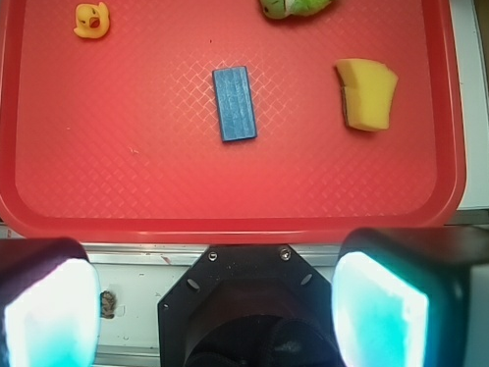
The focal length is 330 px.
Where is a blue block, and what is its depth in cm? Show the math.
Position in the image: (235, 103)
Opposite edges: (229, 68), (240, 140)
Apparent span = √((240 - 229)² + (140 - 68)²) = 73 px
Actual span ≈ 6.1 cm
Distance = focal length × actual span / apparent span = 330 × 6.1 / 73 = 27.6 cm
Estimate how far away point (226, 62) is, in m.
0.29
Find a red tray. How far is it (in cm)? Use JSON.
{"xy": [200, 221], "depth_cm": 27.3}
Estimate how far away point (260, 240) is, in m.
0.26
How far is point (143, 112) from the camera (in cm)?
28.6
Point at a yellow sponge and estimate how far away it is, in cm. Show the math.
Position in the image: (367, 94)
Opposite edges: (366, 59), (366, 131)
Apparent span = 131 - 59 = 72 px
Actual span ≈ 5.7 cm
Distance = focal length × actual span / apparent span = 330 × 5.7 / 72 = 26.1 cm
